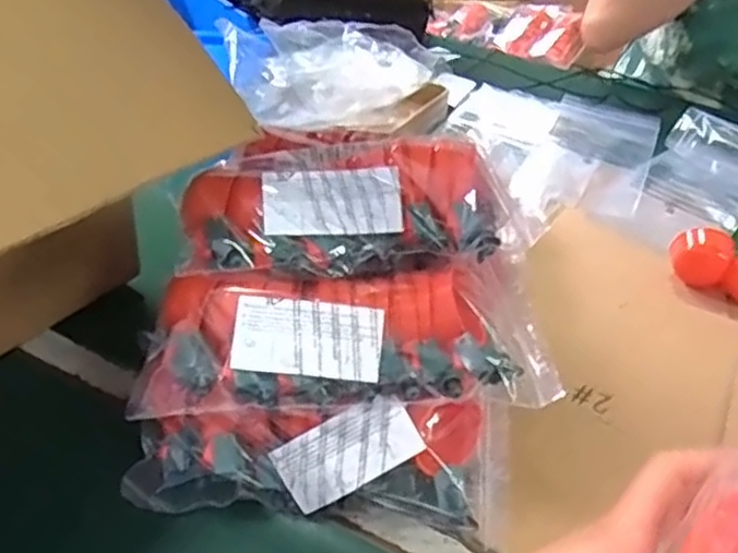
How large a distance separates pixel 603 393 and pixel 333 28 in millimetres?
631

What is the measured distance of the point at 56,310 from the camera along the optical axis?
0.66 metres

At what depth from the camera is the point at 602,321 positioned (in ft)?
2.44

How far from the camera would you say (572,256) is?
0.82 metres

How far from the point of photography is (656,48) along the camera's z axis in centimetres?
129.1

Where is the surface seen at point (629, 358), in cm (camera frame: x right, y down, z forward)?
(24.3, 7.6, 70.9)

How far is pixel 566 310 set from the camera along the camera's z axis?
0.75 meters

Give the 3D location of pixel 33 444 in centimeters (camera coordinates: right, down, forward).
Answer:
(-28.9, 14.5, 66.5)

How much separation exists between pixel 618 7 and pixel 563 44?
47.2 centimetres

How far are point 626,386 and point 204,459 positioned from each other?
377 mm

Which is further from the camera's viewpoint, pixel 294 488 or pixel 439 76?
pixel 439 76

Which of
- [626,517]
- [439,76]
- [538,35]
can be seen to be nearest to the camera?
[626,517]

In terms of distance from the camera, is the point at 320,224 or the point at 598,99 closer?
the point at 320,224

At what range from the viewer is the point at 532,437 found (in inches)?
25.54

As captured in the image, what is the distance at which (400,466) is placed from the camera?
531 millimetres

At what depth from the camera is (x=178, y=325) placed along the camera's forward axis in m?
0.53

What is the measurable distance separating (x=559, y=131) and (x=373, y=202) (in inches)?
23.12

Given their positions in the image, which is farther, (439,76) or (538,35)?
(538,35)

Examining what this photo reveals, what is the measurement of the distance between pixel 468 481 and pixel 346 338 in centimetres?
14.5

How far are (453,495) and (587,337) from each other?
0.25 m

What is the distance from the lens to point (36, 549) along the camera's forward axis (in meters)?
0.69

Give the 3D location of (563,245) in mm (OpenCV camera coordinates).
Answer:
(214, -34, 834)

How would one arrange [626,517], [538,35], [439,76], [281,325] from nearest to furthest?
1. [626,517]
2. [281,325]
3. [439,76]
4. [538,35]
